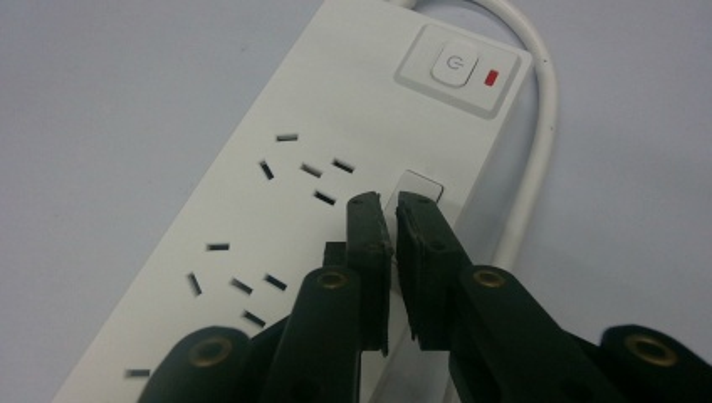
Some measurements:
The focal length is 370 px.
depth reading for the strip at [251, 210]	12.2 cm
the small white raised rectangle at [424, 182] depth (from camera)	11.8 cm
measured depth of the red light at [492, 78]	12.6 cm
the point at [350, 145] distance from viewpoint	12.6 cm
distance from camera to the point at [133, 256]	14.7 cm
the point at [32, 178] z-depth	16.3 cm
nearest pick (the point at [519, 291], the point at [645, 229])	the point at [519, 291]
distance from camera to the point at [76, 281]	14.6 cm
